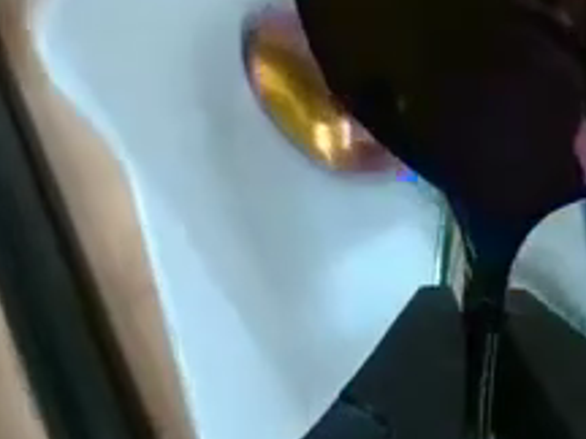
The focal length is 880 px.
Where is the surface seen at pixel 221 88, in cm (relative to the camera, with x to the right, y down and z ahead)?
(-1.7, -3.3, 22.4)

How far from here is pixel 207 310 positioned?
0.693 ft

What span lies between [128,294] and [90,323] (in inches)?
0.53

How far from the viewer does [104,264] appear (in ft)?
0.899

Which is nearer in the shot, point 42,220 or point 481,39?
point 481,39

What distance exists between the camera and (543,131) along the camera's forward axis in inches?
3.50

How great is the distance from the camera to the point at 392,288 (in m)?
0.235

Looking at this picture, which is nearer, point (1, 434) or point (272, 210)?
point (272, 210)

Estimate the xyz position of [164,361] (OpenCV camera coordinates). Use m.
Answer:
(-0.036, 0.041, 0.263)

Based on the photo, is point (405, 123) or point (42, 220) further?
point (42, 220)

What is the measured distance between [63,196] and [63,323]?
0.041m

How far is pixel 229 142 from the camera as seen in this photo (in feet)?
0.755

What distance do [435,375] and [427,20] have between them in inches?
1.40

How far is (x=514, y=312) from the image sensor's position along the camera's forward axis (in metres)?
0.095

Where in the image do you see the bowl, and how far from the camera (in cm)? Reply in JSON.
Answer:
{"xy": [248, 294], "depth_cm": 22.9}

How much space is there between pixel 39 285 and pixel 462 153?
0.200 m

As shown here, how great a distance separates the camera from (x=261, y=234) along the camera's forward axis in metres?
0.247

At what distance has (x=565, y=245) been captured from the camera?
223 mm
